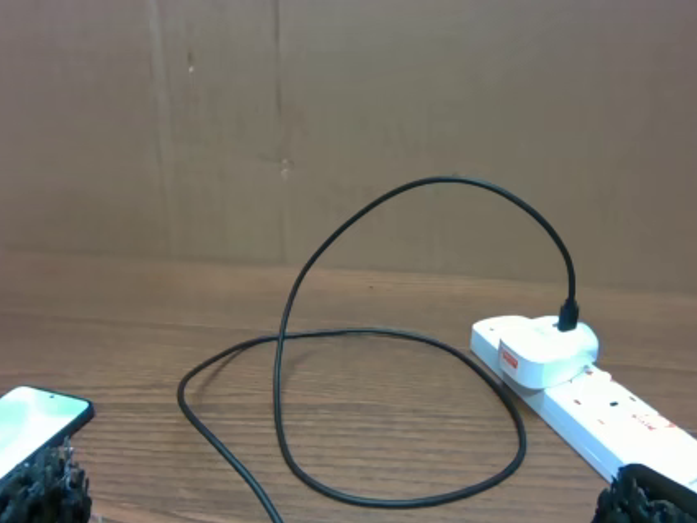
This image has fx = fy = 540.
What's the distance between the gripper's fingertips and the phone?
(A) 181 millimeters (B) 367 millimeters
B
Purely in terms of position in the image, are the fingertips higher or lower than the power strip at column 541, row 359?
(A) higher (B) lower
B
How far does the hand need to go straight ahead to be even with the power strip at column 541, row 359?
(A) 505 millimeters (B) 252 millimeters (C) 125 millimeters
B
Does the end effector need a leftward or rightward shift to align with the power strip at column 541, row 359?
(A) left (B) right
B
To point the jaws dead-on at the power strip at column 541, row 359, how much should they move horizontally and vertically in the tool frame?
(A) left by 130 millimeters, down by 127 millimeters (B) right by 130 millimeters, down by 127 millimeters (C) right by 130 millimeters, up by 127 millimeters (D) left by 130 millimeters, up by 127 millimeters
B
